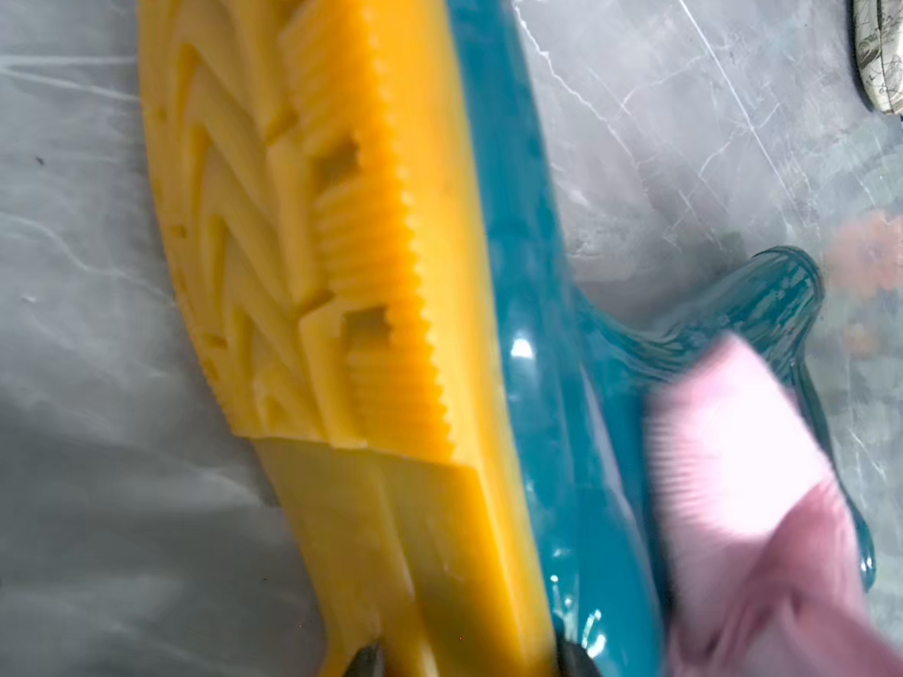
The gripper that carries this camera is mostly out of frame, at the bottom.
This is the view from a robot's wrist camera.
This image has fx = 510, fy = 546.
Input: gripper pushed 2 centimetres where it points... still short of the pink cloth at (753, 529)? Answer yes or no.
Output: Yes.
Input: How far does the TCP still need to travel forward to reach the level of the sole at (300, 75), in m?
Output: Approximately 0.008 metres.
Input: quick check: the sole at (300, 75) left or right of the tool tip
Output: Left.
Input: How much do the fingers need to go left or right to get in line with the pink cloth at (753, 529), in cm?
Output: Right 7.4 centimetres.
